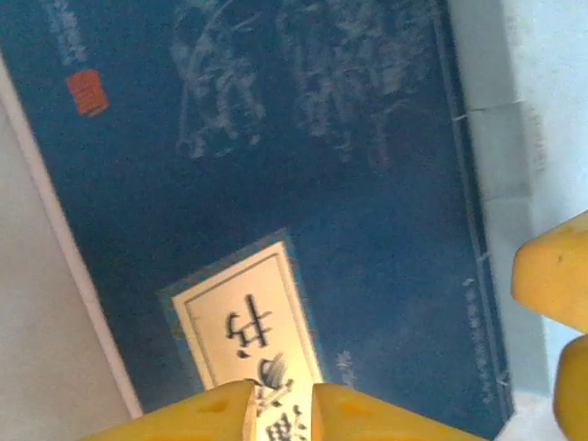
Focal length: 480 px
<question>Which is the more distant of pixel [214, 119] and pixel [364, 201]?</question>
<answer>pixel [364, 201]</answer>
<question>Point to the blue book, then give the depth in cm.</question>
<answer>[265, 156], 10.6 cm</answer>
